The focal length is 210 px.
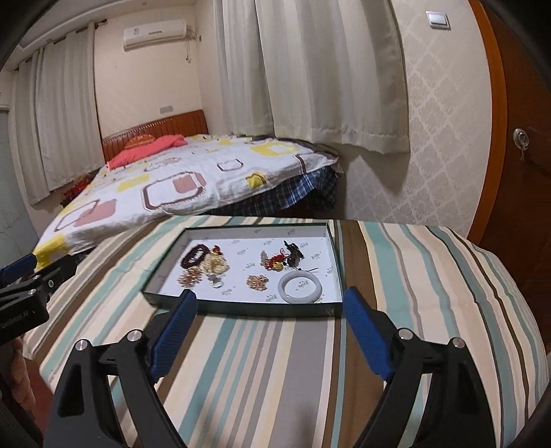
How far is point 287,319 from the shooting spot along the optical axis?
11.35 inches

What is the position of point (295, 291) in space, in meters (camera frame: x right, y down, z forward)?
(0.044, 0.088, 0.329)

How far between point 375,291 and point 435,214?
624mm

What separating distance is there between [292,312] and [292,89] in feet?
3.493

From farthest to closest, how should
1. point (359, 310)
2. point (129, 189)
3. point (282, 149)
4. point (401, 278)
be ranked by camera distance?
point (282, 149)
point (129, 189)
point (401, 278)
point (359, 310)

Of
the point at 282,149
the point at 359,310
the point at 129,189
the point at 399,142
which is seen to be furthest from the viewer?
the point at 282,149

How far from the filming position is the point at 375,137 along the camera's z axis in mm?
665

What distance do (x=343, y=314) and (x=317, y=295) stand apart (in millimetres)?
51

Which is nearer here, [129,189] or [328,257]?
[328,257]

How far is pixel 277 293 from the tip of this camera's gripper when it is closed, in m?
0.209

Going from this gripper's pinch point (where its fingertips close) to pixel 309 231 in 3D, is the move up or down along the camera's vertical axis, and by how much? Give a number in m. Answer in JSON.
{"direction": "up", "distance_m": 0.047}

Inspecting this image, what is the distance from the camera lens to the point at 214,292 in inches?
13.57

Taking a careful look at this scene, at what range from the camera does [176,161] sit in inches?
45.26

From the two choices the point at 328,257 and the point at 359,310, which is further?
the point at 328,257

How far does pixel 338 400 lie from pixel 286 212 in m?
0.856

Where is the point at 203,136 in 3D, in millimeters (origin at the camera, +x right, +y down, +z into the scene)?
(-777, -1189, 2221)

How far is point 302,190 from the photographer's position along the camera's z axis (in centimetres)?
89.8

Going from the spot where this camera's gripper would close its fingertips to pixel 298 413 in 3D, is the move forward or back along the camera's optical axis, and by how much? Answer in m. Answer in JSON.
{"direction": "forward", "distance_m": 0.042}

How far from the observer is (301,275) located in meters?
0.355

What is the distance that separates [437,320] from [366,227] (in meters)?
0.301

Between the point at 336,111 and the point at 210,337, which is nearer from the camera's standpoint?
the point at 210,337

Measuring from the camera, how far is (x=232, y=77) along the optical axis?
1248 millimetres

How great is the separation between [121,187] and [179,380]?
982 mm

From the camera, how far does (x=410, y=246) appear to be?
381mm

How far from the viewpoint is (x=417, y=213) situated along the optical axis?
0.722m

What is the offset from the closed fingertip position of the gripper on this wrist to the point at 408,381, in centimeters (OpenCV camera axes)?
(4.4, 1.1, -8.4)

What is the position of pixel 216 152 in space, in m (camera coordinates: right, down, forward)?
(-0.306, -0.489, 1.140)
